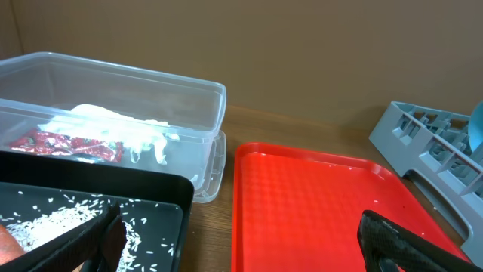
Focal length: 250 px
What's the sideways correction so the jaws line up with the red tray at (306, 190)?
A. 10.1 centimeters right B. 10.1 centimeters left
A.

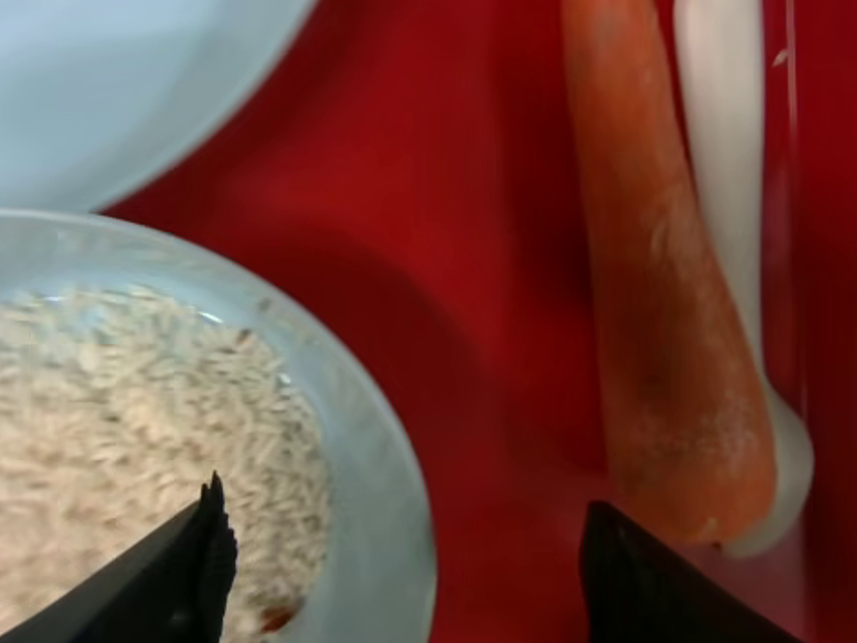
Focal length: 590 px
What's the sideways correction so the jaws line up with the pale round plate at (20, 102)?
A. 6.9 centimeters right B. 6.9 centimeters left
B.

